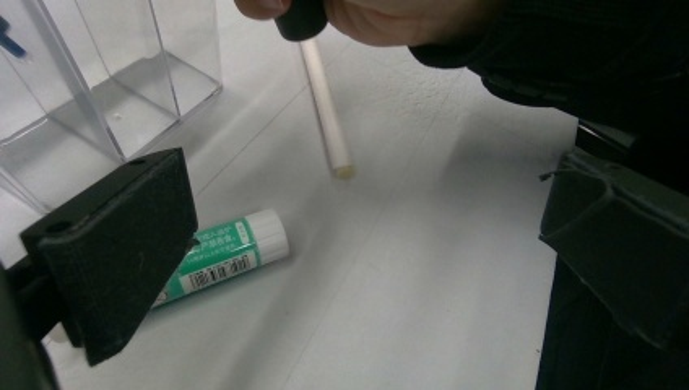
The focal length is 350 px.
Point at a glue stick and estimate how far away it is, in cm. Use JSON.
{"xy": [242, 244], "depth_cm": 15.8}
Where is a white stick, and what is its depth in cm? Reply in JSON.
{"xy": [333, 137], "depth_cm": 22.1}
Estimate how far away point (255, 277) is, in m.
0.176
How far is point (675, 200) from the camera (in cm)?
6.6
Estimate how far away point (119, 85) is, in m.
0.163
